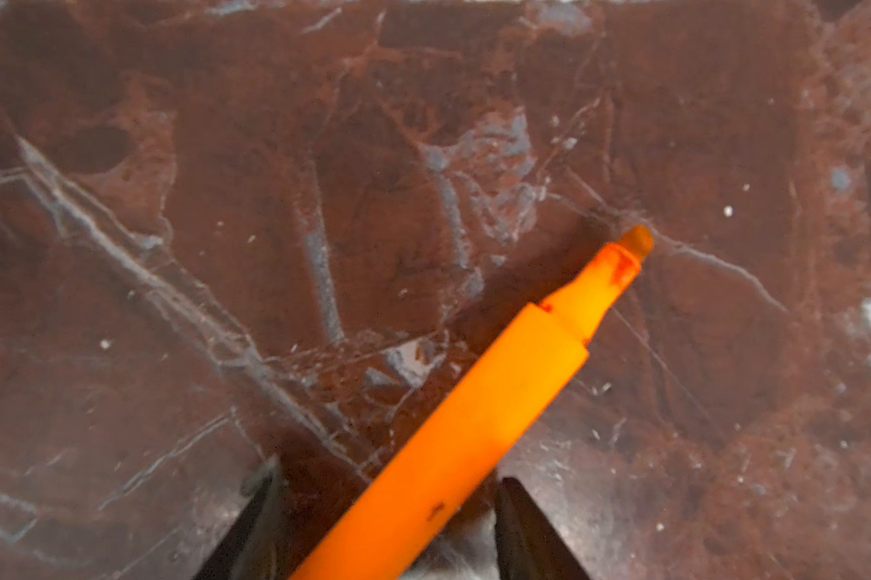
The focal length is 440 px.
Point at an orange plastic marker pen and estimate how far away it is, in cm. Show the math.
Pixel: (531, 362)
Edges: (433, 413), (495, 466)
Size in the image = √((495 - 433)² + (466 - 413)²) = 82 px
Real size ≈ 1.5 cm
Depth = focal length · real size / size in the image = 440 · 1.5 / 82 = 8.0 cm
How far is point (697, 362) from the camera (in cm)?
10.2
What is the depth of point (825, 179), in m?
0.101
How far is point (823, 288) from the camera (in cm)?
10.2
